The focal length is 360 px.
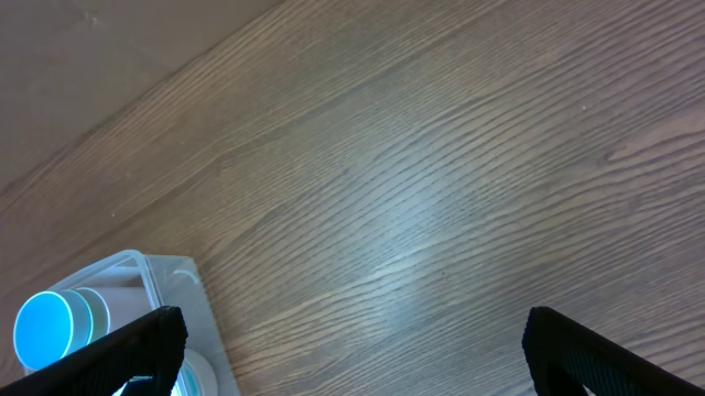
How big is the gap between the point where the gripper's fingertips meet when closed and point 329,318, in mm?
338

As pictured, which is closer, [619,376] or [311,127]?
[619,376]

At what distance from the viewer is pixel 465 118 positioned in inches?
15.76

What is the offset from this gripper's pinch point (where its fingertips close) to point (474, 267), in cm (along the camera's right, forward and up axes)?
(13.3, 28.5, -4.1)

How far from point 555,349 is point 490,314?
0.32 meters

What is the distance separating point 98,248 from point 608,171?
2.142ft

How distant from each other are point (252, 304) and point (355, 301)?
131mm

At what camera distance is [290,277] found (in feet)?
1.42

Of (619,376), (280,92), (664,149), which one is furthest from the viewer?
(280,92)

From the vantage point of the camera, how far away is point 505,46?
39.8 cm

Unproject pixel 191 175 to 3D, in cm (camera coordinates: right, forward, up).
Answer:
(-21.6, 48.8, 2.9)

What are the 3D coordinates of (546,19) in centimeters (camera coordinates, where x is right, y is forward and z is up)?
(21.7, 38.9, 19.5)

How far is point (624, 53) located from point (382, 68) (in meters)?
0.25

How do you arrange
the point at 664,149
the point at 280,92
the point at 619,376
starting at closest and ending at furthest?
the point at 619,376, the point at 664,149, the point at 280,92

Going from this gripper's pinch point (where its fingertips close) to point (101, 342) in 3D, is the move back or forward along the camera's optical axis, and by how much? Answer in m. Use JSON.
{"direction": "back", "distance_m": 0.024}

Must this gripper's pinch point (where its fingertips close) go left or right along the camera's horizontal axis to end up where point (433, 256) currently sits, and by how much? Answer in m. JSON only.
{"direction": "right", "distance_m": 0.092}

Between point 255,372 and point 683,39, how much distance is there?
585 mm

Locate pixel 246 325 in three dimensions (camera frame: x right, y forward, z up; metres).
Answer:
(-0.128, 0.440, -0.159)

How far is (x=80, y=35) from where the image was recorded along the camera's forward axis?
40.5 cm

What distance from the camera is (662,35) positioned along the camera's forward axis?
0.36 meters

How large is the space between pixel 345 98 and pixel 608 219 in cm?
31.2

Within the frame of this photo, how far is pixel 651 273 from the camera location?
0.34 m

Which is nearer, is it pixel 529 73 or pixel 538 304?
pixel 538 304

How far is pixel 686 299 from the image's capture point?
0.33 metres

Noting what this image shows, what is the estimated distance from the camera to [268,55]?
0.48 m

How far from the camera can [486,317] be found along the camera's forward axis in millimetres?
371

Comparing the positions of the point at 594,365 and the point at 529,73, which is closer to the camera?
the point at 594,365
